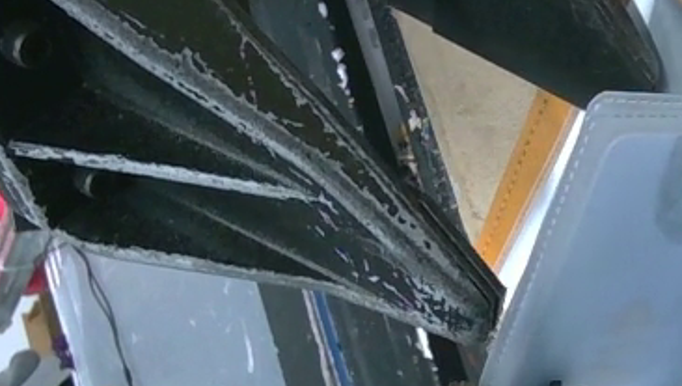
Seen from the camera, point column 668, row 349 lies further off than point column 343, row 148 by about 2.3 centimetres.
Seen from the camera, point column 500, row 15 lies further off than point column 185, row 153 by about 2.9 centimetres.
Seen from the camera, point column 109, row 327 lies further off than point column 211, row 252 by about 47.2 centimetres.
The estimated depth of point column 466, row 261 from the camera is 12.9 centimetres.
